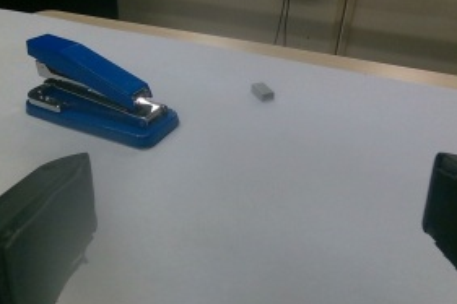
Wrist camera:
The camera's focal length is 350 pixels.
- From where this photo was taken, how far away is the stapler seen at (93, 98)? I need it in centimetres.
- 28.1cm
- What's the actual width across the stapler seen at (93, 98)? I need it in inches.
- 2.3in
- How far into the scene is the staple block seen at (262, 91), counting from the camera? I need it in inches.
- 13.0in
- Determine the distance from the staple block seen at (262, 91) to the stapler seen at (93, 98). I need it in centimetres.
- 14.9cm
